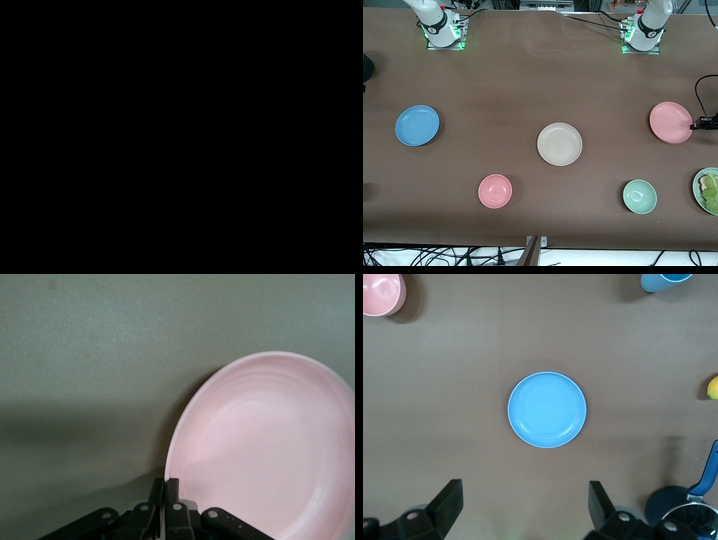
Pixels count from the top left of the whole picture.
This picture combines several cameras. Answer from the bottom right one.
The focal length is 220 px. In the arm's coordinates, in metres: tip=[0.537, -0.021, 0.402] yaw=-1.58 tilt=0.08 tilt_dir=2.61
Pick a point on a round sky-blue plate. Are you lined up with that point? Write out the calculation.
Round sky-blue plate: at (546, 410)
Going straight down, the gripper lands at: (542, 401)
Error right in the image ≈ 0.009 m
Error up in the image ≈ -0.023 m
Image right, in the arm's axes = (cos(yaw), sin(yaw)) = (cos(-1.58), sin(-1.58)) = (-0.009, -1.000)
Image up, in the arm's axes = (-sin(yaw), cos(yaw)) = (1.000, -0.009)
Move = error right × image right + error up × image up = 0.009 × (-0.009, -1.000) + (-0.023) × (1.000, -0.009) = (-0.023, -0.009) m
New position = tip + move = (0.537, -0.021) + (-0.023, -0.009) = (0.514, -0.030) m
Distance to move = √((-0.023)² + (-0.009)²) = 0.025 m
Lined up (within 0.02 m)? 0.025 ≥ 0.02, so no
